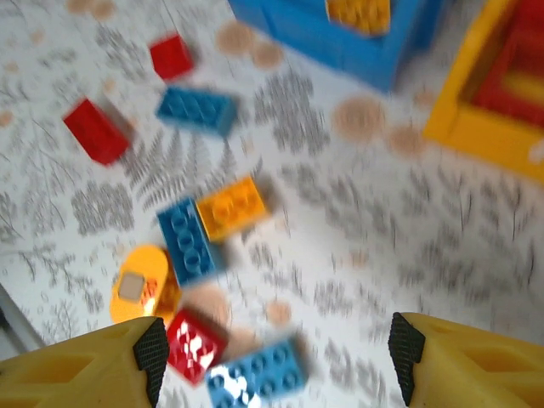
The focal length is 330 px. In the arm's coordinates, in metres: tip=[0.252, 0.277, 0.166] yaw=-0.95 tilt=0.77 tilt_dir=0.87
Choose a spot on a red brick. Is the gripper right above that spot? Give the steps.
Red brick: at (194, 344)
Where the gripper would land: (327, 314)
Error right in the image: about -0.093 m
Error up in the image: about -0.020 m
Image right, in the arm's axes = (cos(yaw), sin(yaw)) = (cos(-0.95), sin(-0.95)) = (0.582, -0.813)
Image up, in the arm's axes = (-sin(yaw), cos(yaw)) = (0.813, 0.582)
Move = error right * image right + error up * image up = -0.093 * (0.582, -0.813) + (-0.020) * (0.813, 0.582) = (-0.070, 0.064) m
Target = tip + move = (0.252, 0.277) + (-0.070, 0.064) = (0.182, 0.341) m
Distance to move = sqrt((-0.070)^2 + 0.064^2) = 0.095 m
Lined up (within 0.02 m)? 0.095 >= 0.02, so no
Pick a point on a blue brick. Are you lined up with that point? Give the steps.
Blue brick: at (259, 374)
Where the gripper would land: (327, 314)
Error right in the image: about -0.045 m
Error up in the image: about -0.037 m
Image right, in the arm's axes = (cos(yaw), sin(yaw)) = (cos(-0.95), sin(-0.95)) = (0.582, -0.813)
Image up, in the arm's axes = (-sin(yaw), cos(yaw)) = (0.813, 0.582)
Move = error right * image right + error up * image up = -0.045 * (0.582, -0.813) + (-0.037) * (0.813, 0.582) = (-0.056, 0.015) m
Target = tip + move = (0.252, 0.277) + (-0.056, 0.015) = (0.196, 0.292) m
Distance to move = sqrt((-0.056)^2 + 0.015^2) = 0.058 m
Lined up (within 0.02 m)? 0.058 >= 0.02, so no
